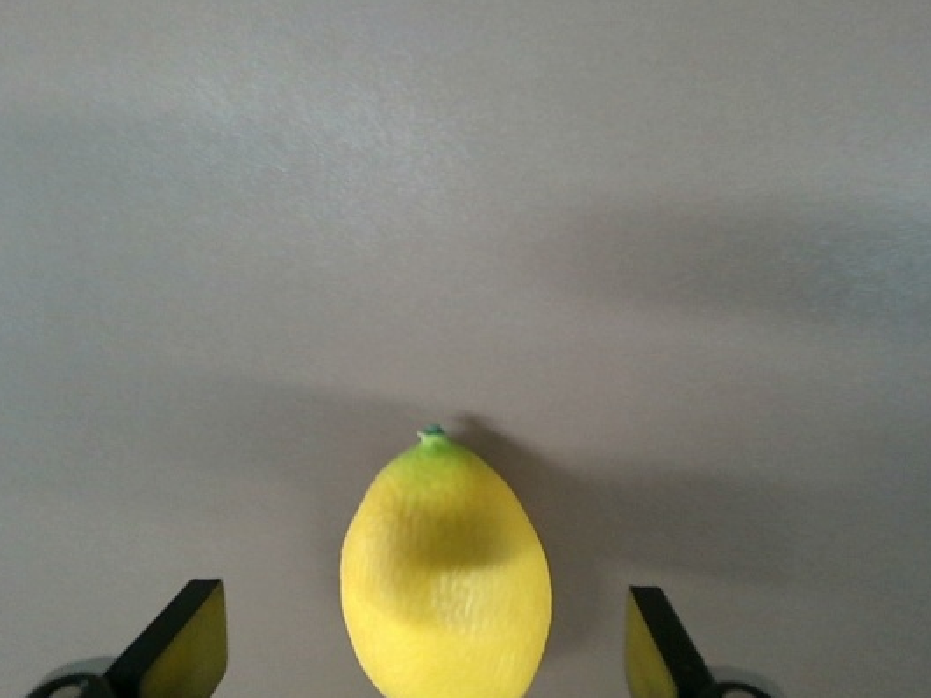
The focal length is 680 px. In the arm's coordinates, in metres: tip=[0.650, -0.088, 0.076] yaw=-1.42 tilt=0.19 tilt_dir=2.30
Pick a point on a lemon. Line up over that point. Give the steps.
Lemon: at (442, 563)
Spot straight below the gripper: (444, 574)
Offset right in the picture ≈ -0.002 m
Offset up in the picture ≈ 0.002 m
Picture right, in the arm's axes = (cos(yaw), sin(yaw)) = (cos(-1.42), sin(-1.42)) = (0.150, -0.989)
Picture up, in the arm's axes = (-sin(yaw), cos(yaw)) = (0.989, 0.150)
Move = offset right × picture right + offset up × picture up = -0.002 × (0.150, -0.989) + 0.002 × (0.989, 0.150) = (0.002, 0.002) m
Target = tip + move = (0.650, -0.088) + (0.002, 0.002) = (0.652, -0.086) m
Length of the move = √(0.002² + 0.002²) = 0.003 m
Lined up already (within 0.02 m)? 0.003 < 0.02, so yes
